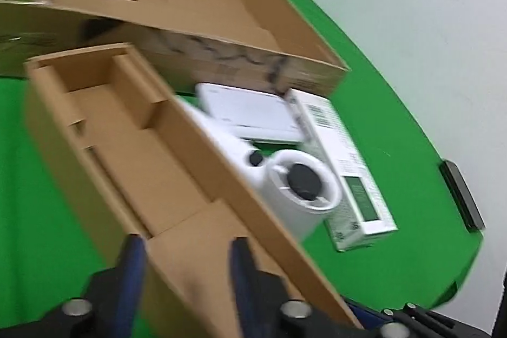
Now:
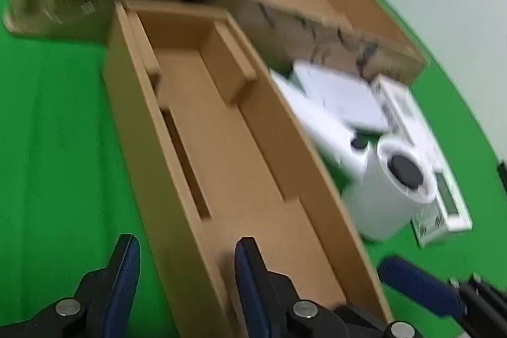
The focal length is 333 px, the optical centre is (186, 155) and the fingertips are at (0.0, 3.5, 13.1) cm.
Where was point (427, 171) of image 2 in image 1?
[330, 180]
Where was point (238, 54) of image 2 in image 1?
[140, 83]
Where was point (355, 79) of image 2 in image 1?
[266, 94]
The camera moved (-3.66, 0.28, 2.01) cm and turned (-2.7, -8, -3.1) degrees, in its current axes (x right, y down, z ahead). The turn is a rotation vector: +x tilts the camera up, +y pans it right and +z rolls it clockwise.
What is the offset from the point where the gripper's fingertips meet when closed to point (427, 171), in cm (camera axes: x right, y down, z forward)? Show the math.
Match in image 1: (330, 180)
Lens distortion: too large to triangulate
Depth by eye ≈ 19.5 cm
Right of the camera ≈ 17.6 cm
Down from the camera ≈ 1.2 cm
Offset = (right, down, depth) - fingertips = (17.6, 1.2, 19.5) - (0.0, 3.5, 13.1) = (17.6, -2.3, 6.4) cm
Between the fingers? no
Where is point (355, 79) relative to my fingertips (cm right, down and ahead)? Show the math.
Match in image 1: (266, 94)
Lens distortion: too large to triangulate
Depth by eye ≈ 30.2 cm
Right of the camera ≈ 17.3 cm
Down from the camera ≈ -7.7 cm
Offset = (right, down, depth) - fingertips = (17.3, -7.7, 30.2) - (0.0, 3.5, 13.1) = (17.3, -11.2, 17.1) cm
Between the fingers? no
